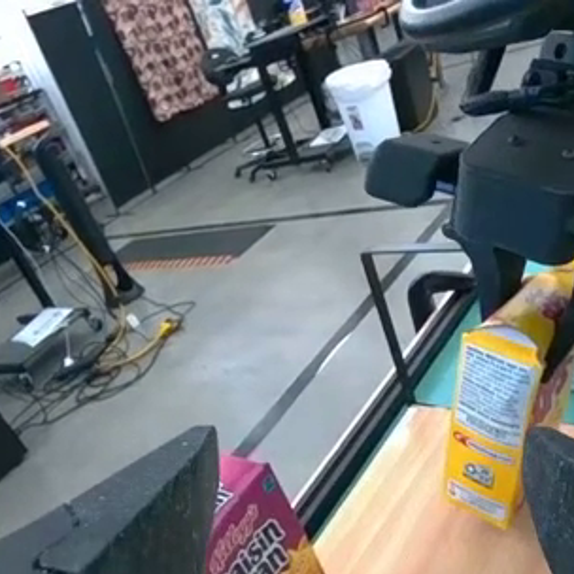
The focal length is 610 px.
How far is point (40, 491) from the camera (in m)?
2.224
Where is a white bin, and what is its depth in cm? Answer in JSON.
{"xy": [355, 84], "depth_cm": 406.3}
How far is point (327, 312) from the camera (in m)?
2.669
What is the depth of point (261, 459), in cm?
195.8
